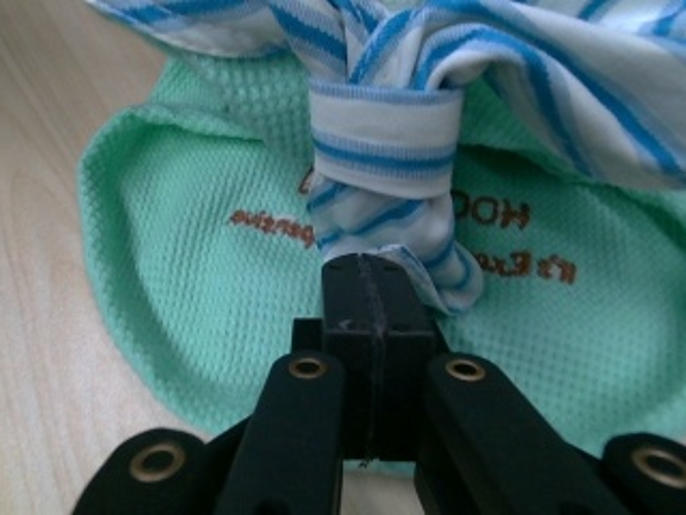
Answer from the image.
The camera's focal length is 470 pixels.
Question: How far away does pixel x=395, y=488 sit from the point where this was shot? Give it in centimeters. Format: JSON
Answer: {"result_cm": 10}

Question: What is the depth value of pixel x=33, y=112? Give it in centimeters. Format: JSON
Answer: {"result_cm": 17}

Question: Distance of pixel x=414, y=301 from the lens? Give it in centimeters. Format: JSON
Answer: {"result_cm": 8}

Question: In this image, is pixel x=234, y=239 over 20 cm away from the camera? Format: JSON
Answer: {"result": false}

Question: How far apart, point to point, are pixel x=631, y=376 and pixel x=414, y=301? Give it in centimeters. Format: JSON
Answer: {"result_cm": 7}

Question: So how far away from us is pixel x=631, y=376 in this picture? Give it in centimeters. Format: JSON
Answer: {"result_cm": 12}

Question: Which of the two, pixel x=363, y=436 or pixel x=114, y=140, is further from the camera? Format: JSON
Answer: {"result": "pixel x=114, y=140"}

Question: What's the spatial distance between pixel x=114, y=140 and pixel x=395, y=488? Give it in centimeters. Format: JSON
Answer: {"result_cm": 13}

